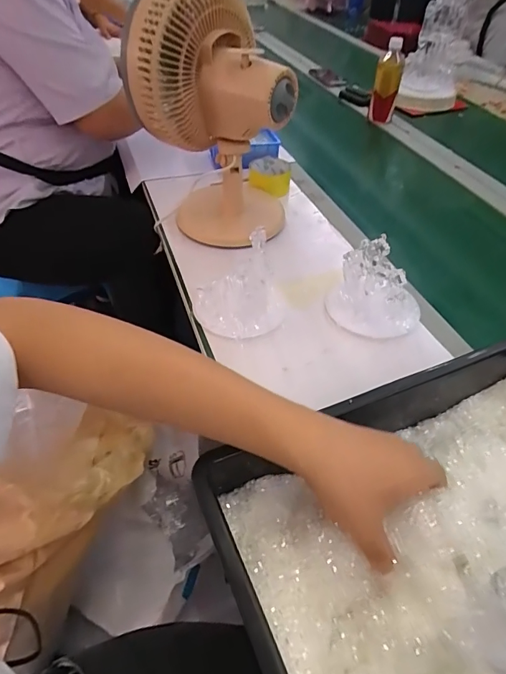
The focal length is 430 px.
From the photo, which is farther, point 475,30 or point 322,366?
point 475,30

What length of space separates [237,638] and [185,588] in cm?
31.5

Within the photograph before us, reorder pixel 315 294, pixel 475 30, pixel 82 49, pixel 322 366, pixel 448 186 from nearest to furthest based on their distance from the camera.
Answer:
pixel 322 366
pixel 315 294
pixel 82 49
pixel 448 186
pixel 475 30

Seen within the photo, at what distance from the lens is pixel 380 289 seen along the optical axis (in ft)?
1.847

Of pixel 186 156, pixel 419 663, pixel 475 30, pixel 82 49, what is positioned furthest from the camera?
pixel 475 30

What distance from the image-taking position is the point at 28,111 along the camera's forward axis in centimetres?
77.7

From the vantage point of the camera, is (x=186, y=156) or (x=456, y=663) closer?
(x=456, y=663)

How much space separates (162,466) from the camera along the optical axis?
0.880 m

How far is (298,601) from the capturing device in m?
0.334

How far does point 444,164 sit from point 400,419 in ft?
2.580

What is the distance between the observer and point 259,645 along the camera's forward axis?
0.882 ft

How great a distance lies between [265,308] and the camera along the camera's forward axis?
1.875ft

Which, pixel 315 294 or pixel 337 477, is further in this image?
pixel 315 294

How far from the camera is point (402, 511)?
13.96 inches

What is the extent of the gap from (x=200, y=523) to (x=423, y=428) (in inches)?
23.67

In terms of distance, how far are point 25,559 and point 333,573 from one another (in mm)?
530

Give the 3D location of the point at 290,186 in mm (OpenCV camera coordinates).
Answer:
(74, -297, 858)

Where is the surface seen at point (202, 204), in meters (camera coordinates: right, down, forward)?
(-0.087, -0.230, 0.751)

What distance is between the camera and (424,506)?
35.3 cm

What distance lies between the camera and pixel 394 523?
0.353m

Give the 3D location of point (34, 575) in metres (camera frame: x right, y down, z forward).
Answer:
(-0.333, 0.363, 0.662)

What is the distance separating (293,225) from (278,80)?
253mm

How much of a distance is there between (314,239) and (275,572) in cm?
54.0
